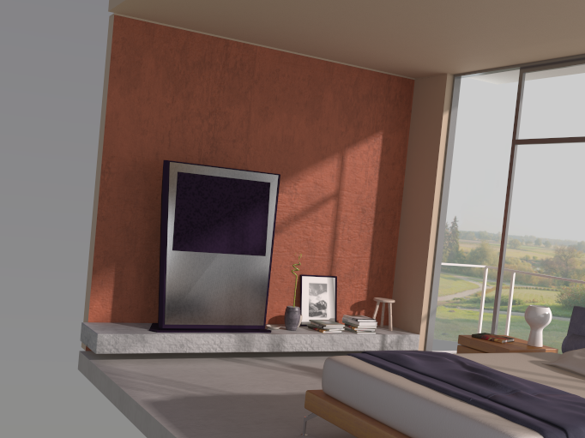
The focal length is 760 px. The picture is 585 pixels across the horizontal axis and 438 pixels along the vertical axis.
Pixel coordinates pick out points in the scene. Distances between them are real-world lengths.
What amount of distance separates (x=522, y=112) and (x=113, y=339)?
2038 centimetres

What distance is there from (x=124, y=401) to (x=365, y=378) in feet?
7.09

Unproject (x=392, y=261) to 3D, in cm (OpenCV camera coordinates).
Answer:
(116, 49, 882)

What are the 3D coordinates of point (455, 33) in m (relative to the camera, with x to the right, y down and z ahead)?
(1.40, -1.59, 6.53)

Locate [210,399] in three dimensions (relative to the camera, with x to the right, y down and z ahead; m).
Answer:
(-0.63, 1.39, 5.83)

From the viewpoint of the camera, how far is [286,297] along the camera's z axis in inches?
322

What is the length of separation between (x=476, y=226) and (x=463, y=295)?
90.3 inches

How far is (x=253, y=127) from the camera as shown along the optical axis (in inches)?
310

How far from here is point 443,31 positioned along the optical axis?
21.4ft

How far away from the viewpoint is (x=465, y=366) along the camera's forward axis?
4894mm

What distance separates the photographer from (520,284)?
80.1 ft

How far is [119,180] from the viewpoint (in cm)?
726

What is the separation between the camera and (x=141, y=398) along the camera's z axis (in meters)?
5.70

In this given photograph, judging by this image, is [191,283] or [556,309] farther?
[556,309]

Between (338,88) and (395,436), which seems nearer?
(395,436)

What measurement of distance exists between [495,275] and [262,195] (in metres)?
18.5

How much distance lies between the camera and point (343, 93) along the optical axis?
8370 millimetres

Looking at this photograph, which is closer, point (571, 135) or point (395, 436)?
point (395, 436)

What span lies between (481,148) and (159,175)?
62.0 feet

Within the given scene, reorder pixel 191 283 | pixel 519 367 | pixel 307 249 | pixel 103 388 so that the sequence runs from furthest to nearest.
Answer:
pixel 307 249 > pixel 191 283 > pixel 103 388 > pixel 519 367

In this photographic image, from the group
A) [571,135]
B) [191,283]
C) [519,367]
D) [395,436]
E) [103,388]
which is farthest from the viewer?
[571,135]

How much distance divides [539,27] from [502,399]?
3.31 metres

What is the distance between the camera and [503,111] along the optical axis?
2456 cm
